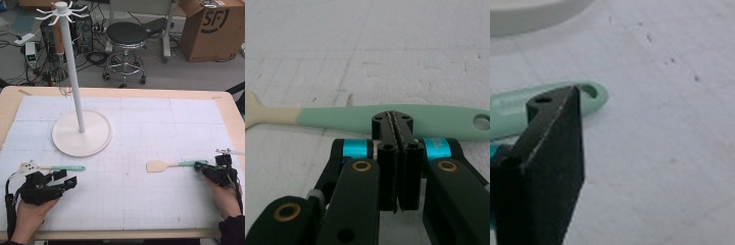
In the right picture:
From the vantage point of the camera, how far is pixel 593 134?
0.16 meters

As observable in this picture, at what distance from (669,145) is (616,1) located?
0.09m

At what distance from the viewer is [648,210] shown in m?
0.15

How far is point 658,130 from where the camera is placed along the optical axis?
17.8 centimetres

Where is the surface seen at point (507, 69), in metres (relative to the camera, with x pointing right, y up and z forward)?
(-0.037, 0.019, 0.166)

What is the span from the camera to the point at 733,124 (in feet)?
0.66

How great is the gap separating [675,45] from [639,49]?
0.081ft

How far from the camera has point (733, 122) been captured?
202 mm

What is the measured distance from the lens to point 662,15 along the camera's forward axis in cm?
23.7

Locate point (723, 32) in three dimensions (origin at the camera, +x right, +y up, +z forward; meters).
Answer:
(0.064, 0.052, 0.254)

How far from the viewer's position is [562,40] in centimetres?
19.0

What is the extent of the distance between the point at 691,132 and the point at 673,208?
0.132ft

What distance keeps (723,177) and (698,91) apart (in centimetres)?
4.7

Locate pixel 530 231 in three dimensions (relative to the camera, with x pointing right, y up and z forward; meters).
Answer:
(-0.012, -0.016, 0.070)

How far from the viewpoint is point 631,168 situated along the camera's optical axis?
160 mm

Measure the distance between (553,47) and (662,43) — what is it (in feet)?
0.20

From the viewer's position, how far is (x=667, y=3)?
0.25 m
